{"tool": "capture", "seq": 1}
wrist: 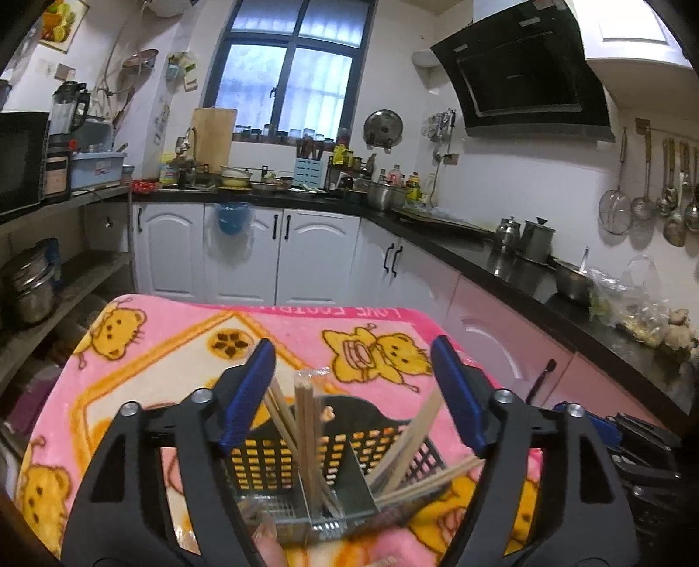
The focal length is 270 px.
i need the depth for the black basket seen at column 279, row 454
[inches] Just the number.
7.4
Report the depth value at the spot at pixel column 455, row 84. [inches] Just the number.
44.2
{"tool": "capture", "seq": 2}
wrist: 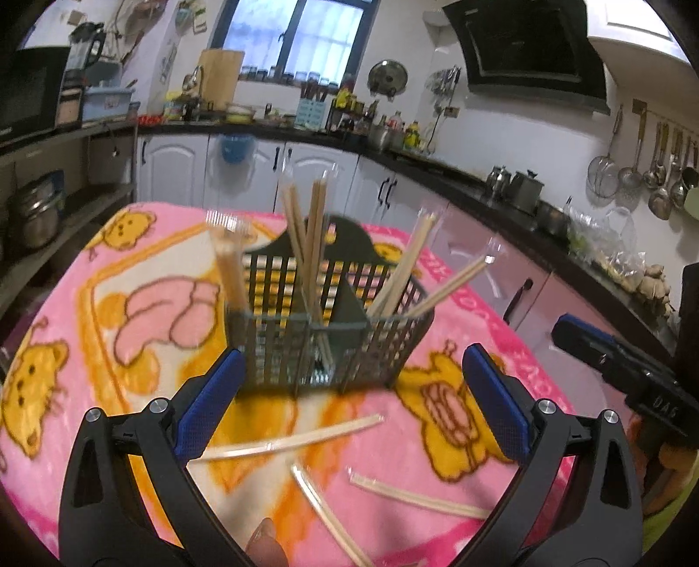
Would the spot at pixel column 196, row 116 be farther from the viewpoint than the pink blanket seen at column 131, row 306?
Yes.
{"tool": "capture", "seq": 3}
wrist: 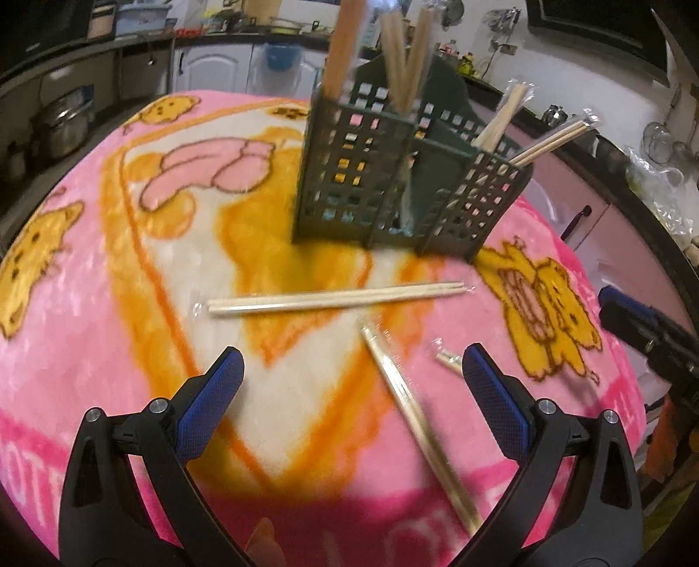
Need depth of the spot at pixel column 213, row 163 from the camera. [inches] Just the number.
9.9
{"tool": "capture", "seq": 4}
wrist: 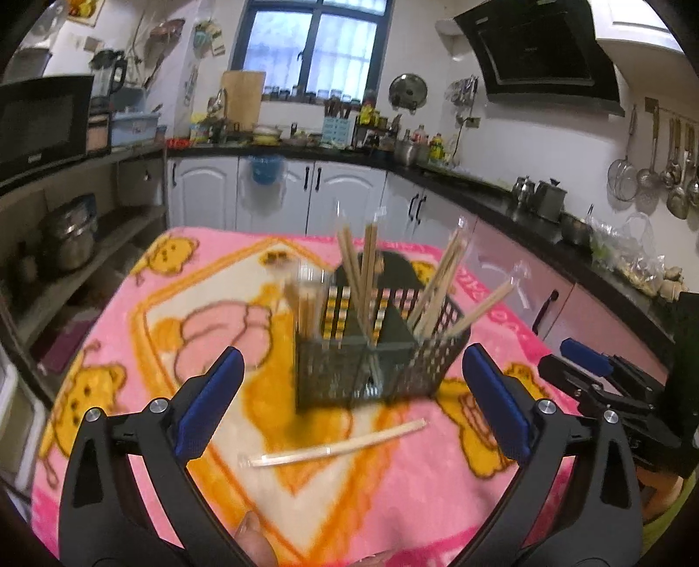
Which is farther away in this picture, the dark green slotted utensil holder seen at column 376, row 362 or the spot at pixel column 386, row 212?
spot at pixel column 386, row 212
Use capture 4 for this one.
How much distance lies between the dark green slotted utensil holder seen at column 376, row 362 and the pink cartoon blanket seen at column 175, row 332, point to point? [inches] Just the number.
11.2
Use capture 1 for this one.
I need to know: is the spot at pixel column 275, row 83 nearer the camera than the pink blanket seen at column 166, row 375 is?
No.
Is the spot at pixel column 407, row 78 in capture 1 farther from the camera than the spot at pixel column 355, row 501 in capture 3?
Yes.
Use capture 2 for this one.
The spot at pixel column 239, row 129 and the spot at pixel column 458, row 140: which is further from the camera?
spot at pixel column 458, row 140
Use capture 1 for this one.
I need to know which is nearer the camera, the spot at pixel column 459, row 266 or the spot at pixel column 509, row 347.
spot at pixel column 509, row 347
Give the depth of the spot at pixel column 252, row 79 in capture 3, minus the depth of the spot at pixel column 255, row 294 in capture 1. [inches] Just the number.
-16.6
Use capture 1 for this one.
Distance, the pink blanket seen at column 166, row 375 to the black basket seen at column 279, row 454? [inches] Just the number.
10.6
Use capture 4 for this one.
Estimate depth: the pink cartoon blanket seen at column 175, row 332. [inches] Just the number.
12.7
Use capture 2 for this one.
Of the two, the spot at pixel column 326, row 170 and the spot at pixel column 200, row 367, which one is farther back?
spot at pixel column 326, row 170
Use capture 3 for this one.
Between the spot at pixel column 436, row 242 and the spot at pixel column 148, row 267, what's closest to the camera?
spot at pixel column 148, row 267
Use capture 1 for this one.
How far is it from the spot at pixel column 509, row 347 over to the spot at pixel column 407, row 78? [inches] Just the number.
81.9
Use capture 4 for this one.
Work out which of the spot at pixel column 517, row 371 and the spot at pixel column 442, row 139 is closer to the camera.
spot at pixel column 517, row 371
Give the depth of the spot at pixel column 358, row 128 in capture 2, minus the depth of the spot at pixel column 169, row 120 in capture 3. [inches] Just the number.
53.3
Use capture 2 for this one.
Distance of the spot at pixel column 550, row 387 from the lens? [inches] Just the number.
13.0
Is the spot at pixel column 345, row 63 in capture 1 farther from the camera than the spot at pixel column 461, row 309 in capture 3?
Yes.
